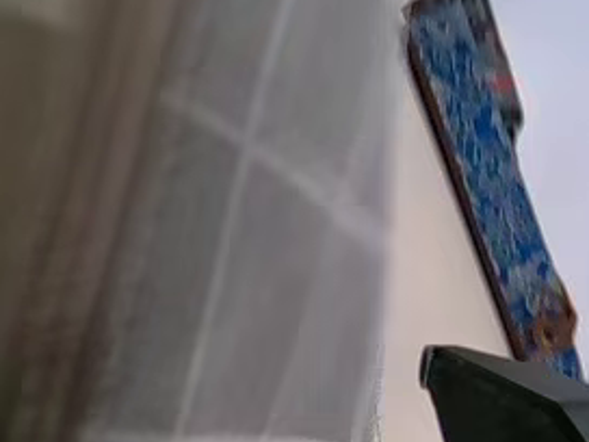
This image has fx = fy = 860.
> Which lies at the greater depth: the surface at 466,269 or the surface at 481,391?
(A) the surface at 466,269 (B) the surface at 481,391
A
> How far does the camera sit from the surface at 529,382?
(A) 47 millimetres (B) 85 millimetres
B
> Which object has the greater depth, the surface at 29,425 or the surface at 525,232?
(A) the surface at 29,425 (B) the surface at 525,232
B
> what depth is the surface at 120,295 at
(A) 58 millimetres (B) 90 millimetres (C) 220 millimetres (D) 141 millimetres
B
> Are the camera and the surface at 460,44 separated by more than 300 millimetres?
(A) No (B) Yes
B
> Q: distance between the surface at 529,382 and the surface at 120,295?
(A) 28 millimetres (B) 42 millimetres
B
